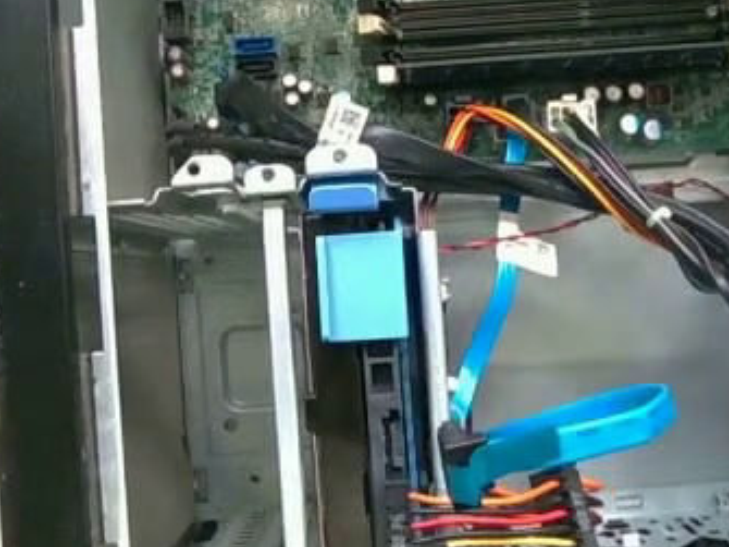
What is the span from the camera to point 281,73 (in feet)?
1.177

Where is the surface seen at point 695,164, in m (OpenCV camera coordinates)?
(0.141, -0.046, 0.359)

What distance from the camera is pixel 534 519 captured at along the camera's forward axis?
0.726ft

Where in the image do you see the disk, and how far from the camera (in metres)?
[386, 436], 0.220 metres

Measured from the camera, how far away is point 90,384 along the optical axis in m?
0.206

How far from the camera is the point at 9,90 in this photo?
20.1 centimetres

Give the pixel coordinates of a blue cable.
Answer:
[577,432]

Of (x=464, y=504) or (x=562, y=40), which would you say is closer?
(x=464, y=504)

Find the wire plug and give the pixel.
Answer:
[562,519]

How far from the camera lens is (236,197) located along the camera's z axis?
0.234 metres

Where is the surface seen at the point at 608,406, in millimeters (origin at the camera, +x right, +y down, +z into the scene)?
(67, 36, 235)

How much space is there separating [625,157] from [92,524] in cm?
25.2

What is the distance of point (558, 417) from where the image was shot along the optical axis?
0.242m

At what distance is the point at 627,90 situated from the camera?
34.2 cm

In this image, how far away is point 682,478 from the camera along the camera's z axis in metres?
0.370

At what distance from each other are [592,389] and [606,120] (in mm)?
115

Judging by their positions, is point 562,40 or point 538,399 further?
point 538,399

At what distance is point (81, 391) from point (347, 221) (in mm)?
75

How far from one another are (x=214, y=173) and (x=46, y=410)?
6.8cm

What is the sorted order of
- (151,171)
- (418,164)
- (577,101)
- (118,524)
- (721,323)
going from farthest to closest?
(721,323) > (577,101) > (151,171) > (418,164) > (118,524)
